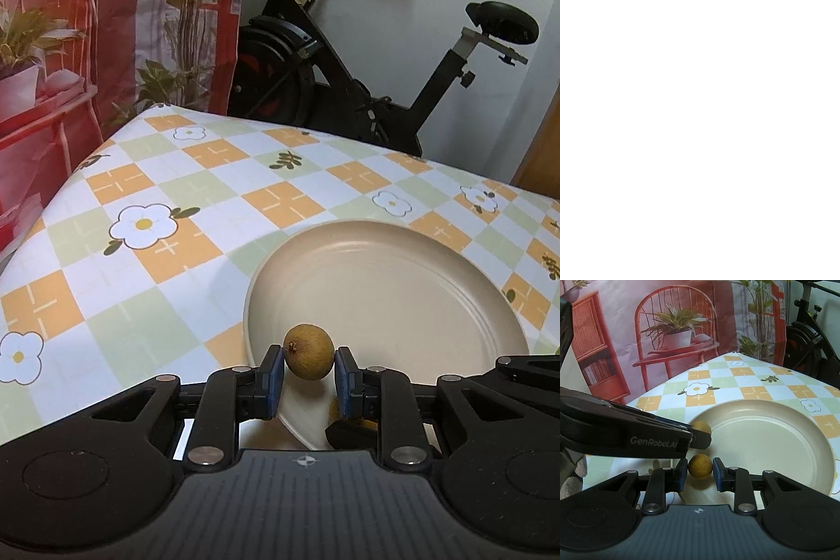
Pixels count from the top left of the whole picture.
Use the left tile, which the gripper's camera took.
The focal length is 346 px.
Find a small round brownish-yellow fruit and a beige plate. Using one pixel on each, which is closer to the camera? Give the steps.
Small round brownish-yellow fruit: pixel (308, 358), depth ≈ 14.2 cm
Beige plate: pixel (406, 292), depth ≈ 25.0 cm
Comparison: 14.2 < 25.0
Answer: small round brownish-yellow fruit
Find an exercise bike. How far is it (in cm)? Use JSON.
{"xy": [344, 103], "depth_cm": 99.9}
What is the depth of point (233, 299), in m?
0.220
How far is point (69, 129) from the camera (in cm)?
56.2
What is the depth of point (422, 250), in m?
0.269
